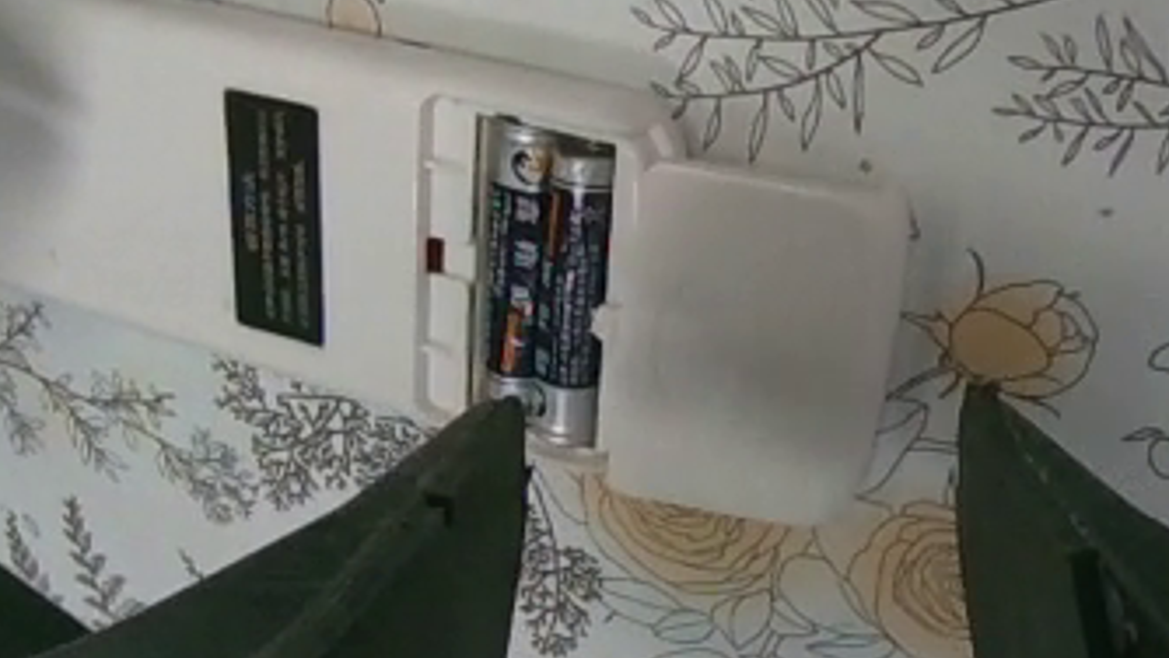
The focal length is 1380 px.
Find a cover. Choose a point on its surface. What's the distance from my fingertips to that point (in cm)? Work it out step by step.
Where the fingertips would meet: pixel (740, 430), depth ≈ 14.9 cm
Cover: pixel (754, 323), depth ≈ 18.1 cm
Forward = object depth - fingertip depth = 18.1 - 14.9 = 3.2 cm
Right of the fingertips ≈ 0.1 cm
Down from the fingertips ≈ -1.0 cm
Total distance = sqrt(forward^2 + right^2 + down^2) = sqrt(3.2^2 + 0.1^2 + (-1.0)^2) = 3.4 cm
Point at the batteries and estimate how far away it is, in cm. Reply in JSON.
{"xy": [537, 278], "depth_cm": 18.8}
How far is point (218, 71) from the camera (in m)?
0.196
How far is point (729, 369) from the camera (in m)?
0.183
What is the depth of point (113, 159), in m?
0.209
